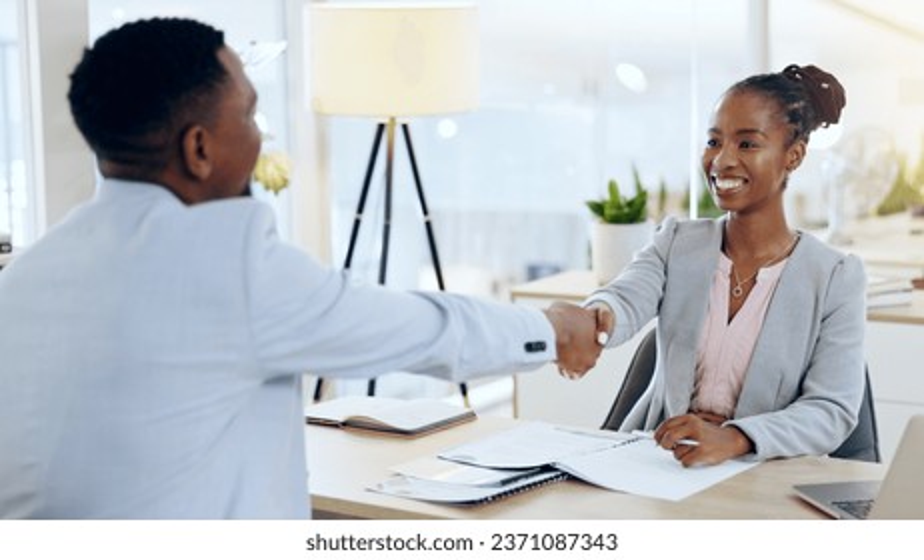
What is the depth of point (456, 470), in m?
4.167
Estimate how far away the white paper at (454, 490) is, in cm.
400.2
